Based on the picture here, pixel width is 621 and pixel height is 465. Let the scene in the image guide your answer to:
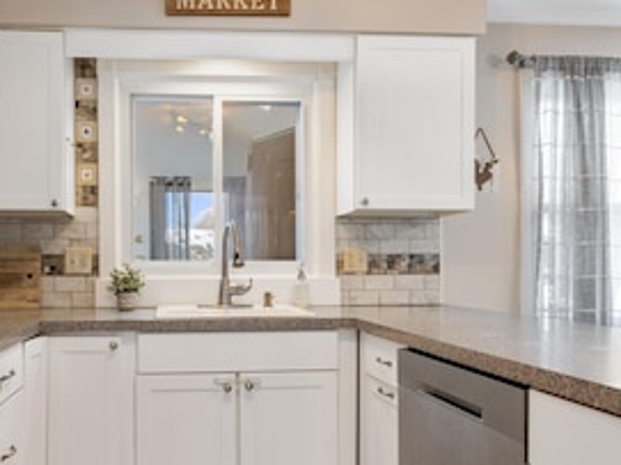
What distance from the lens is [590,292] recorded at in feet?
10.2

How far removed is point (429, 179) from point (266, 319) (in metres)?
1.05

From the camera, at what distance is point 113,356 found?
203 centimetres

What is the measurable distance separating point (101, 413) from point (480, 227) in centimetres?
213

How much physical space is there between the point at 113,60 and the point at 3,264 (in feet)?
3.58

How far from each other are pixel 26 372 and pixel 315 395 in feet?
3.48

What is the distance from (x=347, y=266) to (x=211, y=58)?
1.17 m

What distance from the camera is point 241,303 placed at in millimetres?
2781

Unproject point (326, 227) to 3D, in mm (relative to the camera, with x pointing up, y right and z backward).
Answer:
(6, 53, -2927)

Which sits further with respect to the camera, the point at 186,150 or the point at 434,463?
the point at 186,150

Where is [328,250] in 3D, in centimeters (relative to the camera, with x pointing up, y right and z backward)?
(-11, 6, -291)

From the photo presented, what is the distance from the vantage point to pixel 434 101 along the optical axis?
2.79m

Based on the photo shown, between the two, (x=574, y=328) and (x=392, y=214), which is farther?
(x=392, y=214)

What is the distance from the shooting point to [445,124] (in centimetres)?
279

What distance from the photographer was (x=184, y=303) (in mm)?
2729

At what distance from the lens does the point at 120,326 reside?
2.02 metres

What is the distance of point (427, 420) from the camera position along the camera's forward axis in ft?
5.21

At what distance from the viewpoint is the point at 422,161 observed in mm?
2749

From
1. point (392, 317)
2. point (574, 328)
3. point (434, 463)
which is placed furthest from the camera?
point (392, 317)

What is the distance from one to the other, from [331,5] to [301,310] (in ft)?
4.44

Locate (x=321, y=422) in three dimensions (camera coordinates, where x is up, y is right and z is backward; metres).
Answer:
(-0.74, 0.03, -2.19)

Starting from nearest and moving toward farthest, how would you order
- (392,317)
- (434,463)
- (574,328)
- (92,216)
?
1. (434,463)
2. (574,328)
3. (392,317)
4. (92,216)

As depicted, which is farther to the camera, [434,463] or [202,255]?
[202,255]
